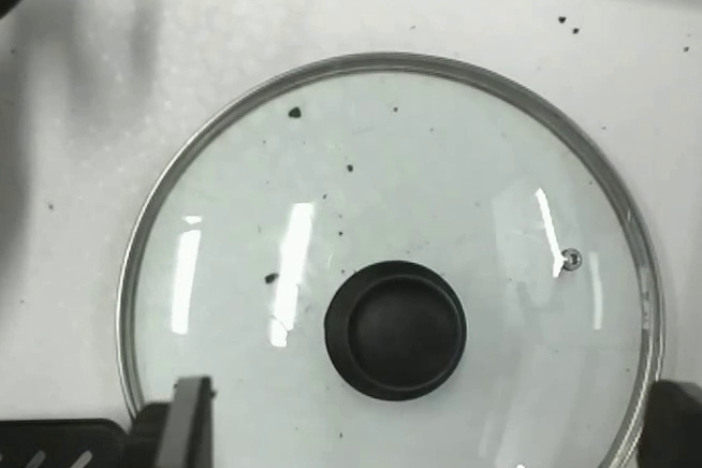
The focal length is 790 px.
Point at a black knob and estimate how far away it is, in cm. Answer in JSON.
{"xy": [396, 313], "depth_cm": 35.2}
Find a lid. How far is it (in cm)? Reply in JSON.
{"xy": [391, 268], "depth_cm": 35.9}
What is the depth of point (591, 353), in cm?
38.5
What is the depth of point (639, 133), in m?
0.38
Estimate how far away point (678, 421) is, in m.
0.15
